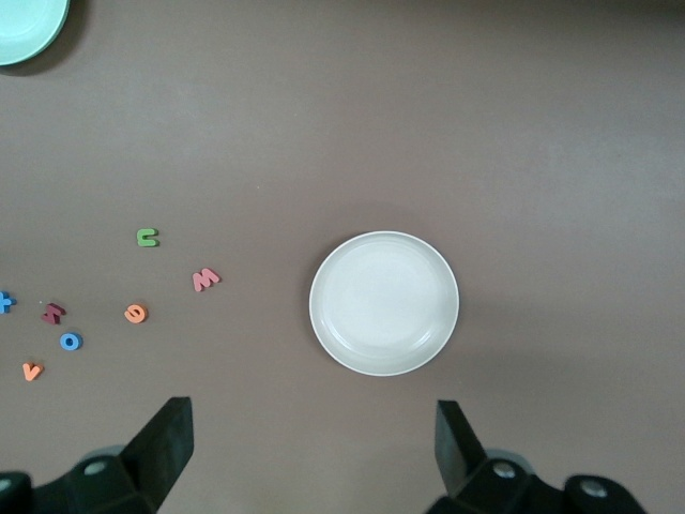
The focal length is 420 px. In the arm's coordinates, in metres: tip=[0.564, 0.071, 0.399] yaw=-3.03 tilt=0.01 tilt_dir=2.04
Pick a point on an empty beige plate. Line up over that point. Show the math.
Empty beige plate: pixel (384, 304)
Going straight down, the gripper lands at: (332, 266)
Error right in the image ≈ 0.070 m
Error up in the image ≈ -0.056 m
Image right, in the arm's axes = (cos(yaw), sin(yaw)) = (cos(-3.03), sin(-3.03)) = (-0.994, -0.111)
Image up, in the arm's axes = (-sin(yaw), cos(yaw)) = (0.111, -0.994)
Move = error right × image right + error up × image up = 0.070 × (-0.994, -0.111) + (-0.056) × (0.111, -0.994) = (-0.076, 0.048) m
Goal = tip + move = (0.564, 0.071) + (-0.076, 0.048) = (0.488, 0.119) m
Distance to move = √((-0.076)² + 0.048²) = 0.090 m
Lined up already (within 0.02 m)? 0.090 ≥ 0.02, so no
